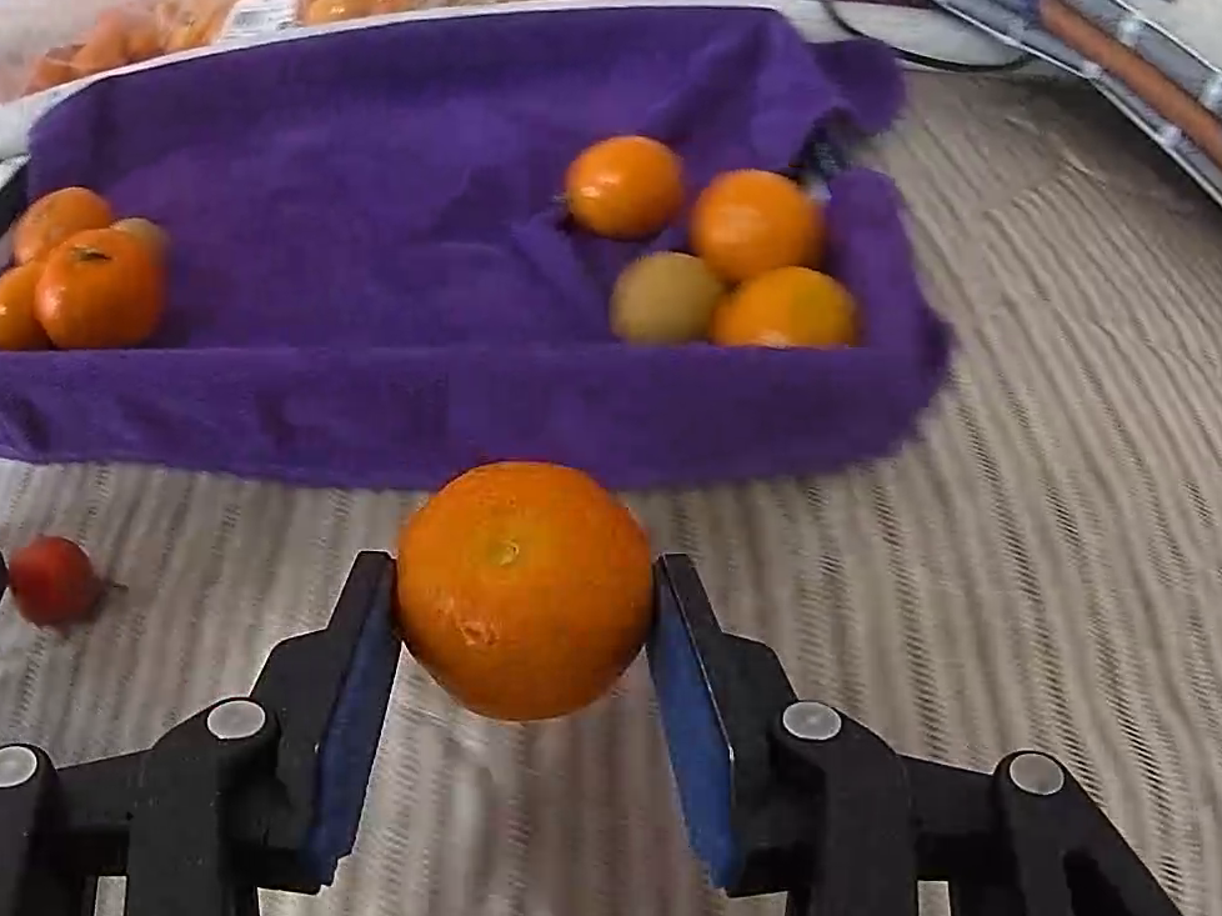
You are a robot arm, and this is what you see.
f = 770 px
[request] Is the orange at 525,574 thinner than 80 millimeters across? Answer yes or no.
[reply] Yes.
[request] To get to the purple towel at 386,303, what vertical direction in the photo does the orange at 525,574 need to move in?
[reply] Up.
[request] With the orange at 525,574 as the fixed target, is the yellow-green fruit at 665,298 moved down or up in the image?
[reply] Down.
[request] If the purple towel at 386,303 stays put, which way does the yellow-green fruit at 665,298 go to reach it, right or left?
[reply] Left.
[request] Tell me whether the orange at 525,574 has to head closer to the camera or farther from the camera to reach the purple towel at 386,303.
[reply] Farther.
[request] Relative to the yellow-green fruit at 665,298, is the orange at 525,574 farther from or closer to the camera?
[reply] Closer.
